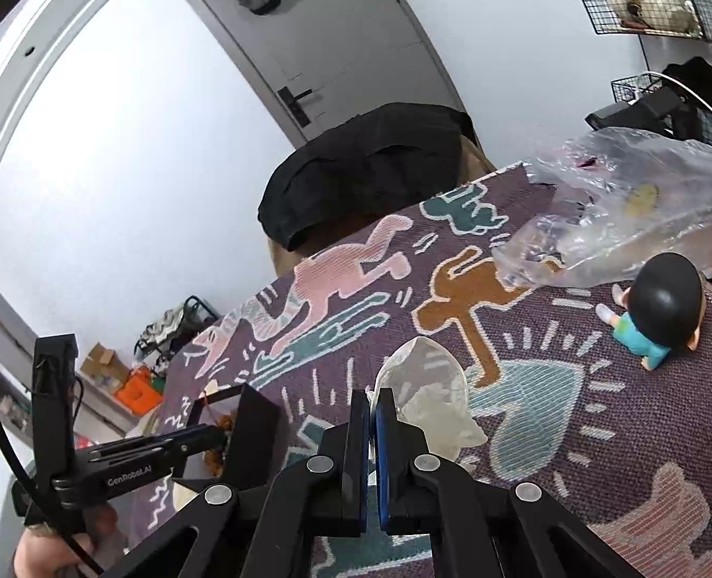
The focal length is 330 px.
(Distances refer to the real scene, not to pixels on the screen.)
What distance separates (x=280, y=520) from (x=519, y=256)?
317 millimetres

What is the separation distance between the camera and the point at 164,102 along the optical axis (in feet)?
4.236

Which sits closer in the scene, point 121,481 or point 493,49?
point 121,481

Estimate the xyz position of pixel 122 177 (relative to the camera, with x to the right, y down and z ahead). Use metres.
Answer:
(-1.335, -0.670, 1.443)

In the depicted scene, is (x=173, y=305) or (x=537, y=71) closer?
(x=537, y=71)

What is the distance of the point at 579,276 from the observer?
0.719 ft

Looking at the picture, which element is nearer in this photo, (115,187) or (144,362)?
(115,187)

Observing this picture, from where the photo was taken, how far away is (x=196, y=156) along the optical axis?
4.890ft

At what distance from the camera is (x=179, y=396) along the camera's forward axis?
52.0 cm

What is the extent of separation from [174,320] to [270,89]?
4.647 feet

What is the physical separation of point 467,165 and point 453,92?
4.066 feet

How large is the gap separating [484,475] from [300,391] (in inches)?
9.19

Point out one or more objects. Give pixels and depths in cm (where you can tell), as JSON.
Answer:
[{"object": "translucent white pouch", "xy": [432, 391], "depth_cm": 13.7}, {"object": "box", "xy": [254, 429], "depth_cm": 31.3}, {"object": "crumpled clear plastic bag", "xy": [628, 216]}]

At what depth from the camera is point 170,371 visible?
0.585 metres

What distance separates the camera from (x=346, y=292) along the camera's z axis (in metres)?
0.472

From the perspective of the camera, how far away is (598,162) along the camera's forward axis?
0.267 m

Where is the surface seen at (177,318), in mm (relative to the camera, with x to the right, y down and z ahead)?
(-1098, 162, 1786)

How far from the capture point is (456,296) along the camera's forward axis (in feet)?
1.130
